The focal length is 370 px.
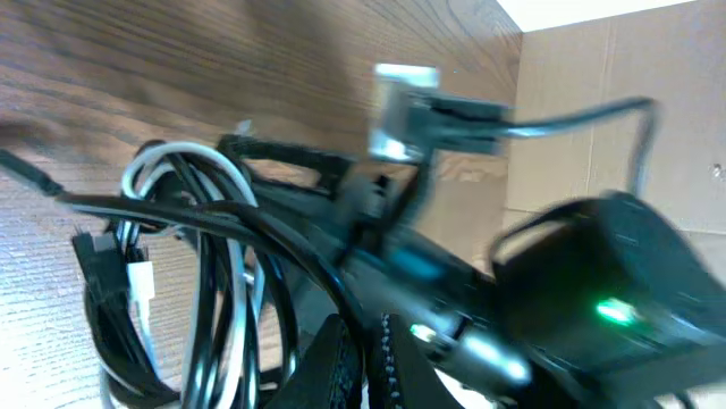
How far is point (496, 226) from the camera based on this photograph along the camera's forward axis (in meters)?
0.855

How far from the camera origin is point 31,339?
8.56 inches

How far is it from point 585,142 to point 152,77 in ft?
2.615

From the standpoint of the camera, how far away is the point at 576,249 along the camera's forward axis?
0.437 feet

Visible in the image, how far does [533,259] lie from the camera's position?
0.497 feet

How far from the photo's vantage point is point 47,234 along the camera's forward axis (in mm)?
217

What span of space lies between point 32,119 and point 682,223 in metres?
0.908

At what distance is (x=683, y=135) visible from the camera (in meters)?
0.666

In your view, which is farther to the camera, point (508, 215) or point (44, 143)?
point (508, 215)

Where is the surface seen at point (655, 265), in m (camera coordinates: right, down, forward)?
(0.099, 0.021, 0.124)

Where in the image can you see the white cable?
(183, 148)

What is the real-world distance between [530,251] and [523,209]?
29.84 inches

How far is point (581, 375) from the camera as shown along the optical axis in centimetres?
14.2

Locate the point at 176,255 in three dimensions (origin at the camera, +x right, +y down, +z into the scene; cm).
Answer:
(-14.4, 3.8, 27.9)

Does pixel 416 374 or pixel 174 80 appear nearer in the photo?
pixel 416 374

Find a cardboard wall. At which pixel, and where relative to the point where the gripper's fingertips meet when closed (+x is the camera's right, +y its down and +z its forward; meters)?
[598,98], offset (0.478, -0.252, 0.653)

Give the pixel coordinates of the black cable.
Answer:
[235,225]

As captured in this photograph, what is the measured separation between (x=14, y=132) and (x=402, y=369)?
9.87 inches

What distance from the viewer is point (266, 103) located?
1.070 ft
